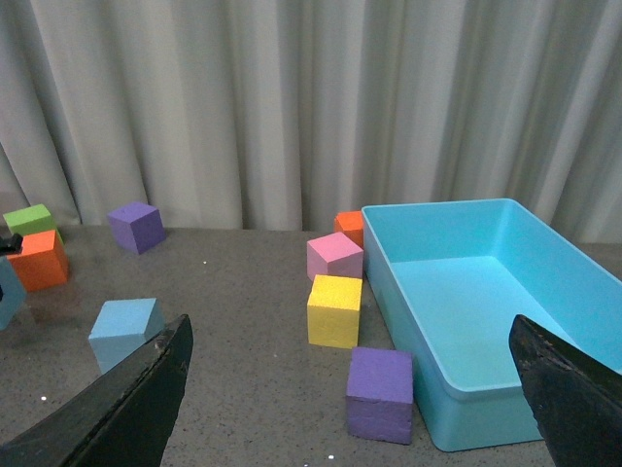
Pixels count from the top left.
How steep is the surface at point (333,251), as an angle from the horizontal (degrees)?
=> About 2 degrees.
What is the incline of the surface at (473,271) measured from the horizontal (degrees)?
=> About 2 degrees.
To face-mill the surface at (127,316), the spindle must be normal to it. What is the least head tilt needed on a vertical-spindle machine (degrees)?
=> About 1 degree.
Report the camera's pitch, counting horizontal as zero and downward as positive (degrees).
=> About 30 degrees.
